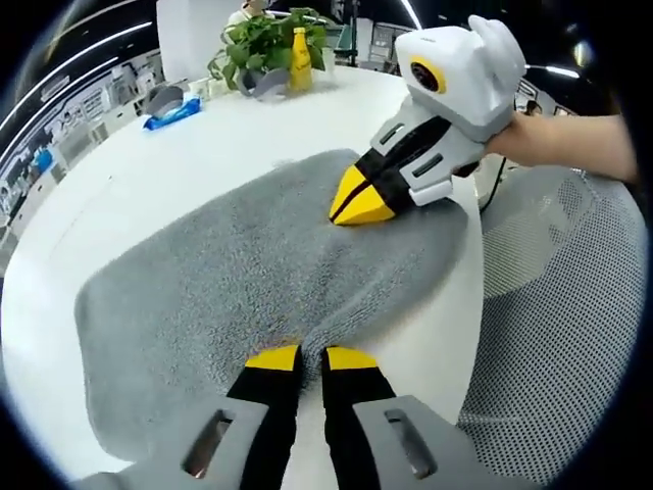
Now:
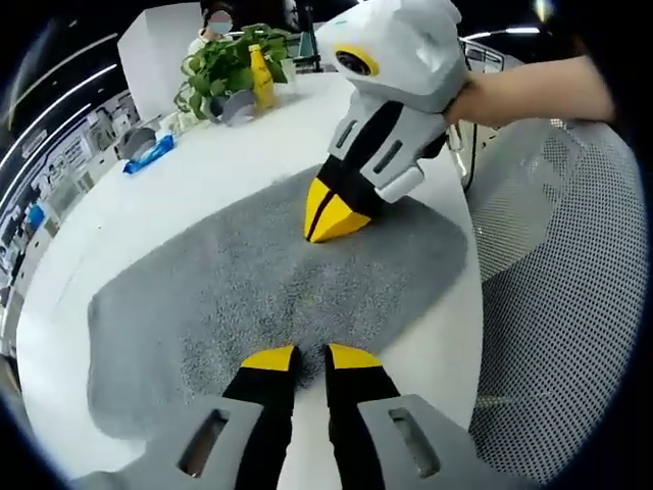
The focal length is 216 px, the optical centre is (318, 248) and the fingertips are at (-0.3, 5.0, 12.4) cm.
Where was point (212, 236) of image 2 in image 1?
[231, 210]
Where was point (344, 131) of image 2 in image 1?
[389, 130]
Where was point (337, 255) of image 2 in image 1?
[358, 241]
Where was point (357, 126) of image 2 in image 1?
[403, 129]
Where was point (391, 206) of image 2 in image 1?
[418, 207]
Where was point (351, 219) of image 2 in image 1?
[380, 211]
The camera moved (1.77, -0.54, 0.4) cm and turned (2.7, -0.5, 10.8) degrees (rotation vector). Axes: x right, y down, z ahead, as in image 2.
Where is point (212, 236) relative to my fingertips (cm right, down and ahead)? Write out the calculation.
Same point in image 1: (231, 210)
Lens distortion: too large to triangulate
Depth by eye ≈ 17.4 cm
Right of the camera ≈ -9.3 cm
Down from the camera ≈ -1.0 cm
Offset = (right, down, depth) − fingertips = (-9.3, -1.0, 17.4) − (-0.3, 5.0, 12.4) = (-9.0, -6.0, 5.0) cm
Between the fingers? no
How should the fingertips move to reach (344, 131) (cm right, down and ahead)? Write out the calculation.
Same point in image 1: (389, 130)
Lens distortion: too large to triangulate
Depth by eye ≈ 14.9 cm
Right of the camera ≈ 2.0 cm
Down from the camera ≈ -9.0 cm
Offset = (right, down, depth) − fingertips = (2.0, -9.0, 14.9) − (-0.3, 5.0, 12.4) = (2.3, -14.0, 2.5) cm
Between the fingers? no
